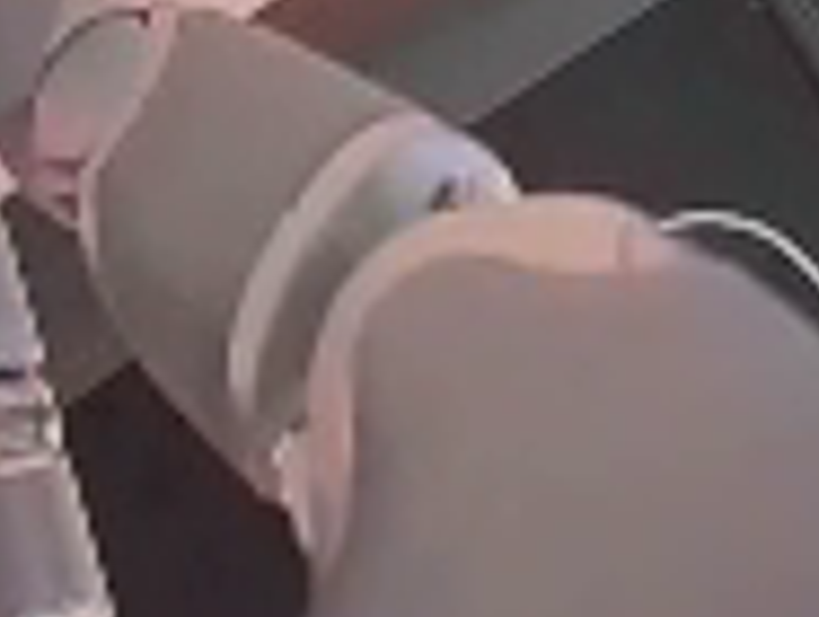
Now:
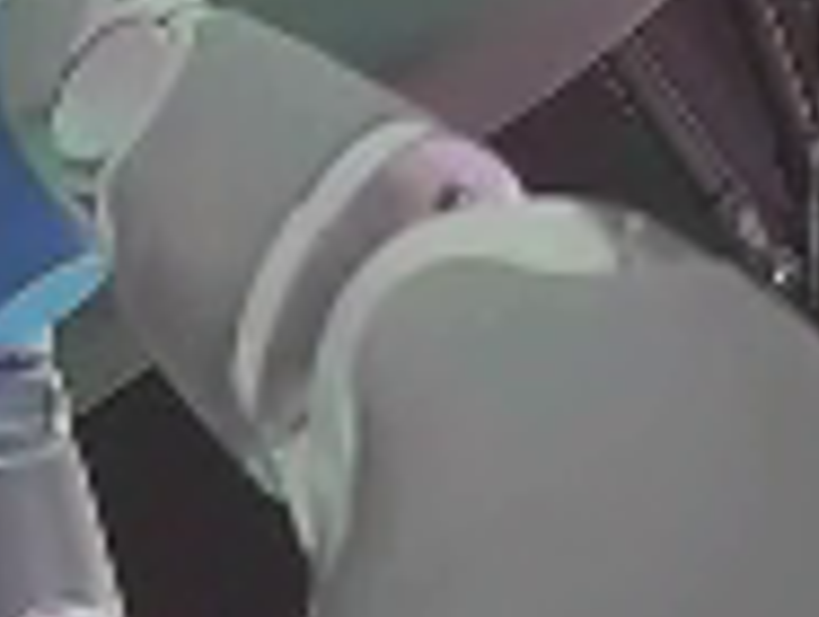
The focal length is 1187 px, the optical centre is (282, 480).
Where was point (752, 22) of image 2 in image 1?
out of view
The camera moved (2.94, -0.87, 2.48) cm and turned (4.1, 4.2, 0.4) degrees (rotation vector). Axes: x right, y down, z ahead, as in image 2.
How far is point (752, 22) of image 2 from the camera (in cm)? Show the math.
Same point in image 1: out of view, so can't triangulate
Depth ~ 69.9 cm
